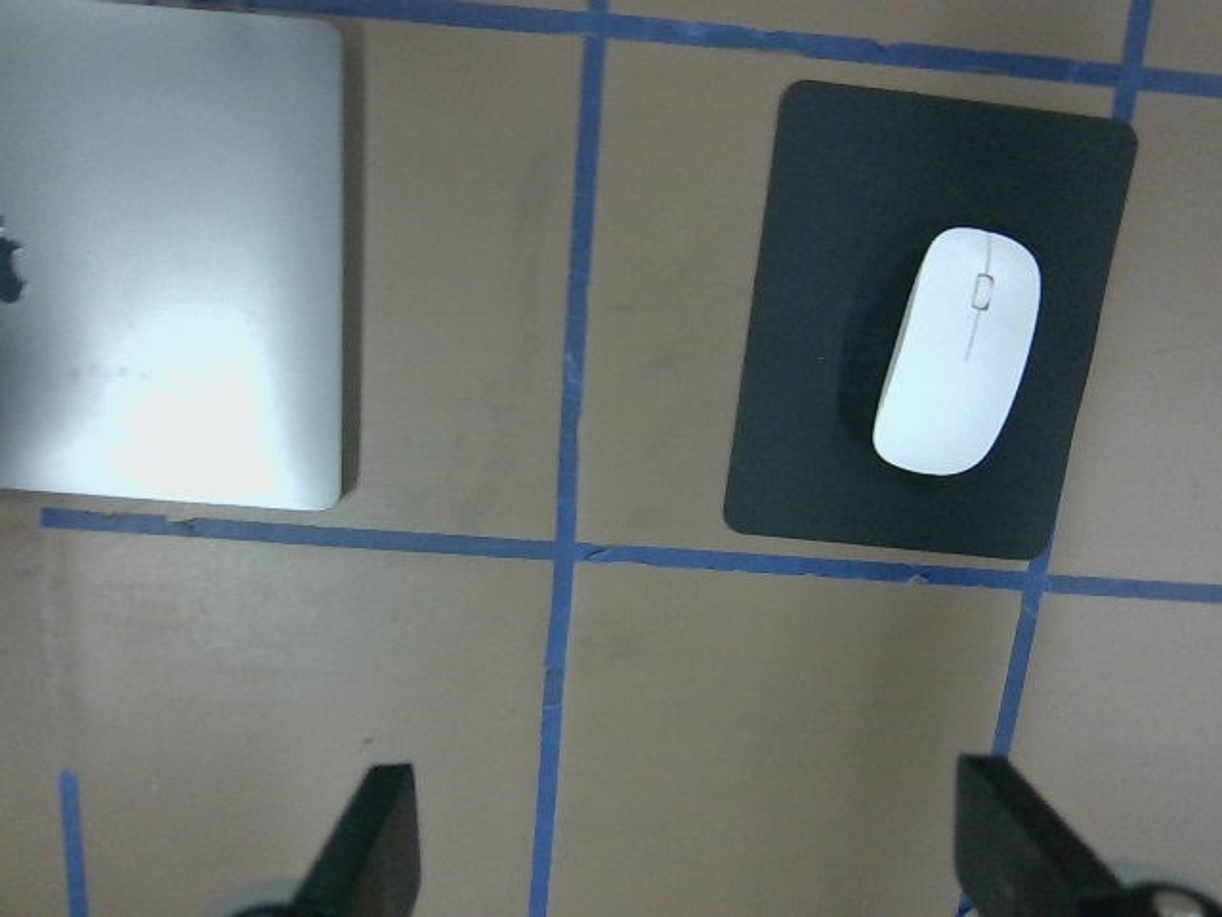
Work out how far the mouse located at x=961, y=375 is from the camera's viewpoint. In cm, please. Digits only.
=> 39.7
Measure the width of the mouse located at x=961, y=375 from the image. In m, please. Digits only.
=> 0.061
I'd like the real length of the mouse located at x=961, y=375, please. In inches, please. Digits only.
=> 4.4
